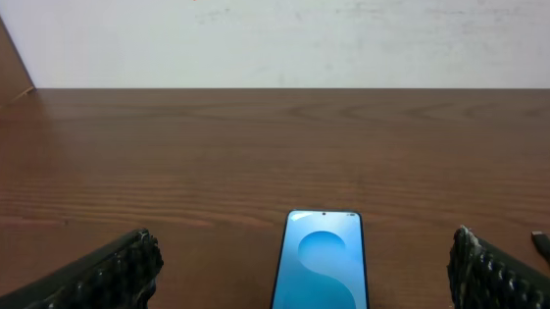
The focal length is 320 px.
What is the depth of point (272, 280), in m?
0.268
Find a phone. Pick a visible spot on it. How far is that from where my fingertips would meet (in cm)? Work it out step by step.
Where the fingertips would meet: pixel (304, 251), depth ≈ 9.5 cm
Phone: pixel (321, 283), depth ≈ 25.5 cm
Forward = object depth - fingertip depth = 25.5 - 9.5 = 16.0 cm
Right of the fingertips ≈ 1.2 cm
Down from the fingertips ≈ 8.3 cm
Straight-line distance = √(forward² + right² + down²) = √(16.0² + 1.2² + 8.3²) = 18.1 cm
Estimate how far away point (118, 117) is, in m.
0.523
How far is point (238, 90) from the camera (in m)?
0.610
